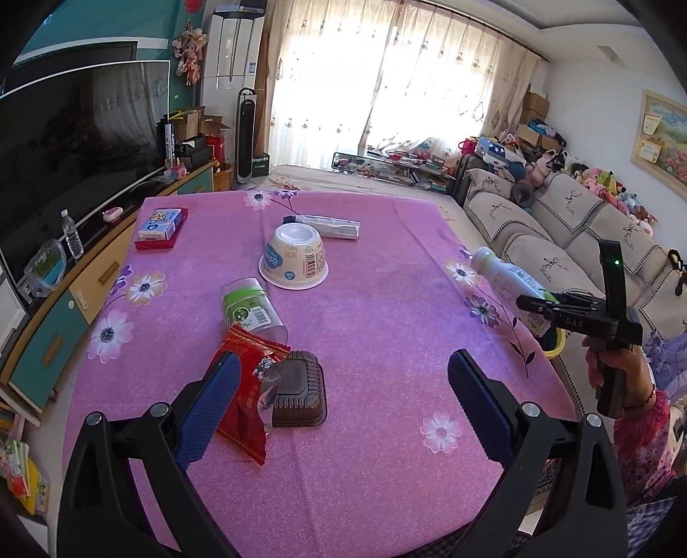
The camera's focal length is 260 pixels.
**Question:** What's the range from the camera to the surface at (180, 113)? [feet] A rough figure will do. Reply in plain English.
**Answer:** 5 ft from the camera.

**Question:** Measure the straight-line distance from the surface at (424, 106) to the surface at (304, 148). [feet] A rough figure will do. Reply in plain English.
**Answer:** Approximately 5 ft.

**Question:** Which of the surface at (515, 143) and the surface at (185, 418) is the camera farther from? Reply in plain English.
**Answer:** The surface at (515, 143) is the farther one.

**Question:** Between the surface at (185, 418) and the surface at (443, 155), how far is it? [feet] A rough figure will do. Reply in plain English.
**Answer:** Best guess: 10 ft.

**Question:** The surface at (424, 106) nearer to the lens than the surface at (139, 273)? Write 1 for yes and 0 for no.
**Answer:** 0

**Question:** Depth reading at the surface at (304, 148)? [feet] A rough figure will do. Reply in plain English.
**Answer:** Depth: 8 ft.

